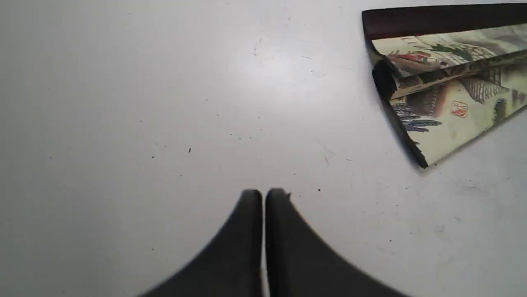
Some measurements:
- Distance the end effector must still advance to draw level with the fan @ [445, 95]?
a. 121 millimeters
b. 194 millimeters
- b
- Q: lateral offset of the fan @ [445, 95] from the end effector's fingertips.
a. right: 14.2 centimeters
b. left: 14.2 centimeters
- a
